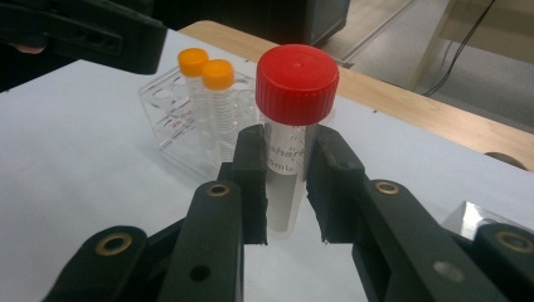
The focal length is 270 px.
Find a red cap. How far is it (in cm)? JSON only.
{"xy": [297, 77], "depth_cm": 6.3}
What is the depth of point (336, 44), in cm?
190.2
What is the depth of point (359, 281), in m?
0.205
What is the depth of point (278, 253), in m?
0.219
